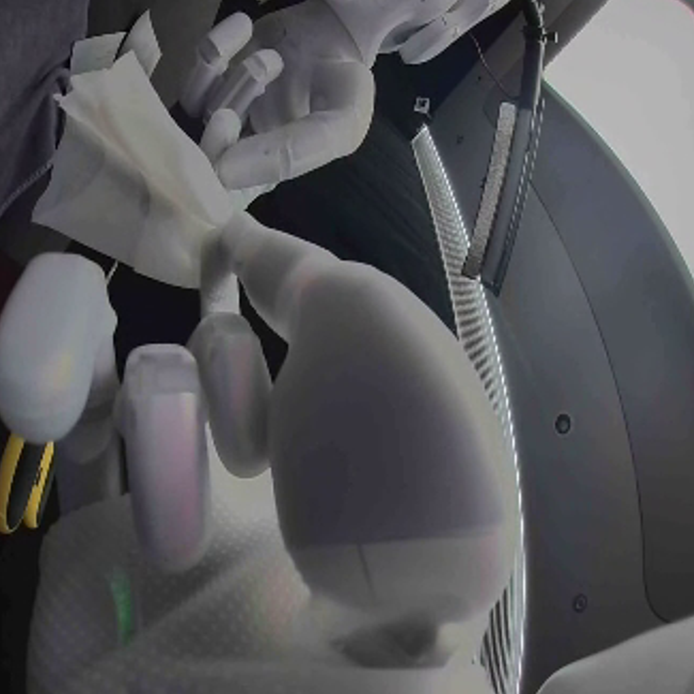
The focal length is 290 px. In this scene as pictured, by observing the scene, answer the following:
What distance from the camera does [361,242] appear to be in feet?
4.186

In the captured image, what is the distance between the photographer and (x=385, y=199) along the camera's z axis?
1.530 metres

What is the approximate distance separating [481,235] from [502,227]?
6.0 cm

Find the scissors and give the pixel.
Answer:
(18,483)

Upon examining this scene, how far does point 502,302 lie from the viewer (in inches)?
55.34

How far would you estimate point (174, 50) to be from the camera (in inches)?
12.07

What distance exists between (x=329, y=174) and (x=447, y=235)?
83.2 centimetres

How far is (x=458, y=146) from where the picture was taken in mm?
1799

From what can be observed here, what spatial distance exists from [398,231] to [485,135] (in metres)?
0.908

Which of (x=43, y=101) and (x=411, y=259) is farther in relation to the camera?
(x=411, y=259)

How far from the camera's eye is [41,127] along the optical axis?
0.109 metres

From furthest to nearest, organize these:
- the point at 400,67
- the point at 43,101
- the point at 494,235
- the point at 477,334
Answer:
1. the point at 400,67
2. the point at 477,334
3. the point at 494,235
4. the point at 43,101

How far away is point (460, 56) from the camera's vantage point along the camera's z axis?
1.749 m

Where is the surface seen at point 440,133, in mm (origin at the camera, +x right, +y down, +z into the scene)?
(781, -1268, 1944)

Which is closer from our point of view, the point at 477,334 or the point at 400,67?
the point at 477,334

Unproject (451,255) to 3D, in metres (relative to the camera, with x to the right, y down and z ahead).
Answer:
(0.641, -0.426, 1.668)

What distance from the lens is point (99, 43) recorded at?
0.442 feet

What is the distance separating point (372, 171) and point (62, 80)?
63.70 inches
